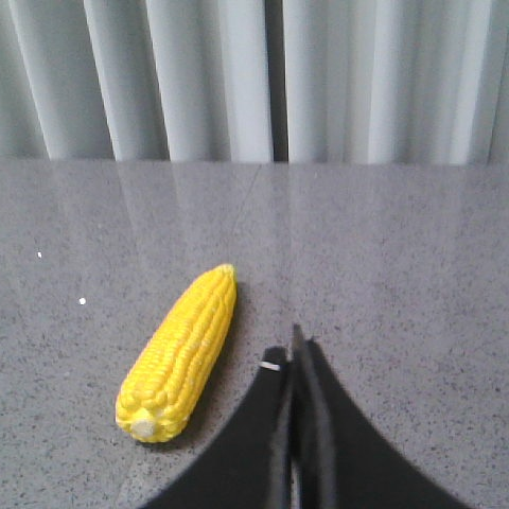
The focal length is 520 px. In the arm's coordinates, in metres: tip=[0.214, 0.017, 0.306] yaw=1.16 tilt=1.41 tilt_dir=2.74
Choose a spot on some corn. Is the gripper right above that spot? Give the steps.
Corn: at (162, 387)
Spot straight below the gripper: below the picture
Error right in the picture ≈ -0.091 m
Error up in the picture ≈ 0.149 m
Picture right, in the arm's axes = (cos(yaw), sin(yaw)) = (cos(1.16), sin(1.16)) = (0.399, 0.917)
Picture up, in the arm's axes = (-sin(yaw), cos(yaw)) = (-0.917, 0.399)
Move = error right × picture right + error up × picture up = -0.091 × (0.399, 0.917) + 0.149 × (-0.917, 0.399) = (-0.173, -0.024) m
New position = tip + move = (0.214, 0.017) + (-0.173, -0.024) = (0.041, -0.007) m
Length of the move = √((-0.173)² + (-0.024)²) = 0.175 m
Lined up (within 0.02 m)? 0.175 ≥ 0.02, so no
